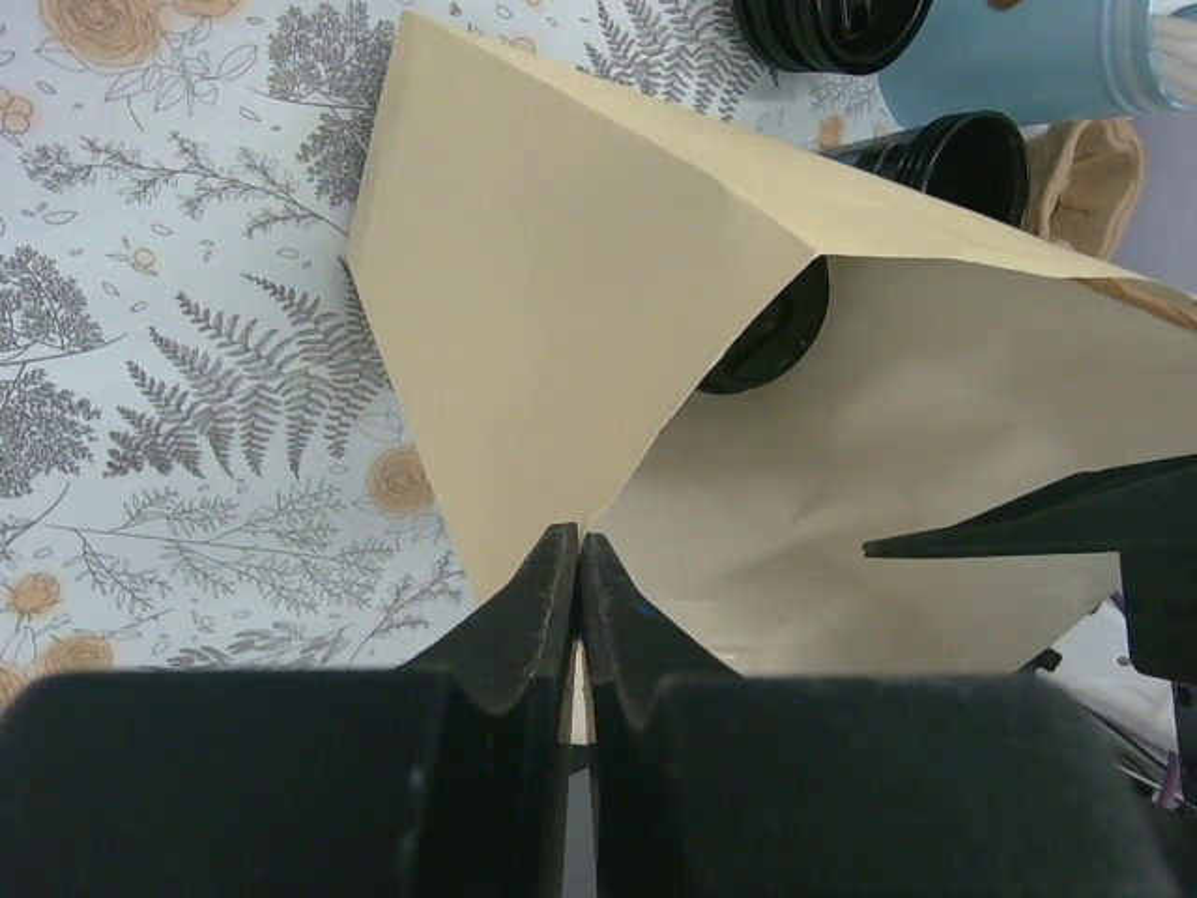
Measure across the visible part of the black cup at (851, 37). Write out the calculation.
Physical size ≈ 8.6 cm
Edge pixels: (747, 37), (913, 37)
Apparent size = 913 − 747 = 166 px
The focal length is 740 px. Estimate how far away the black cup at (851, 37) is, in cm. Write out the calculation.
Depth = focal length × physical size ÷ apparent size = 740 × 8.6 ÷ 166 = 38.3 cm
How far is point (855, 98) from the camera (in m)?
0.464
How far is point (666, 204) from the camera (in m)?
0.145
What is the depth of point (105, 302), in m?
0.311
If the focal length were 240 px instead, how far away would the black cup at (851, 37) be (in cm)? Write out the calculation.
Depth = focal length × physical size ÷ apparent size = 240 × 8.6 ÷ 166 = 12.4 cm
